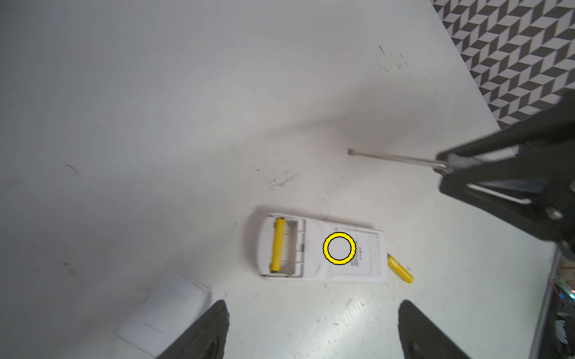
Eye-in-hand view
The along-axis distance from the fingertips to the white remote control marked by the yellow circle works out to 0.10 metres.
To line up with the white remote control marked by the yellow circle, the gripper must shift right.
